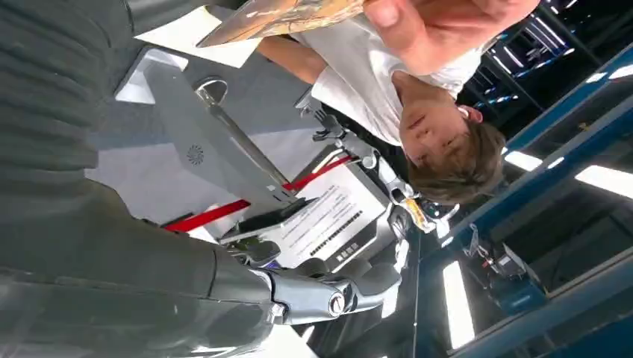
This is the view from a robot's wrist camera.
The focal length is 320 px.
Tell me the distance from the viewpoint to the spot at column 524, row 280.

Its depth is about 1.95 m.

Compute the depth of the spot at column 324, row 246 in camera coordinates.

The depth is 7.21 m.

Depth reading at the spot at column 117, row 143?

Its depth is about 1.90 m.

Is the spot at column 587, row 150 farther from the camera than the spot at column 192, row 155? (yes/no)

yes

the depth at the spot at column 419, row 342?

The depth is 2.95 m.

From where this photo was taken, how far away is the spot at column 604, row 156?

I'd estimate 3.16 m.

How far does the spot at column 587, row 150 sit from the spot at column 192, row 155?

roughly 3.70 m

